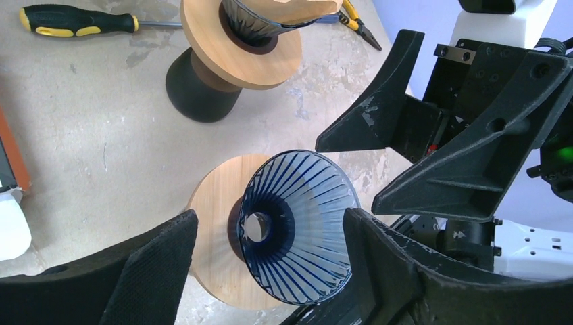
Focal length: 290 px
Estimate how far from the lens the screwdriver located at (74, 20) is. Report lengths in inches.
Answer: about 11.5 in
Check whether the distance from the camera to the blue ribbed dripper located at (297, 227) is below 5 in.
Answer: no
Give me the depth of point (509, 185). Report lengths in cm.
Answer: about 17.1 cm
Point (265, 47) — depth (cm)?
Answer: about 27.1 cm
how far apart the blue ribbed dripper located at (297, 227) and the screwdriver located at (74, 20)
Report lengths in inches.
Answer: about 12.0 in
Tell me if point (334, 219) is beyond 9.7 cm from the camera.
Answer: yes
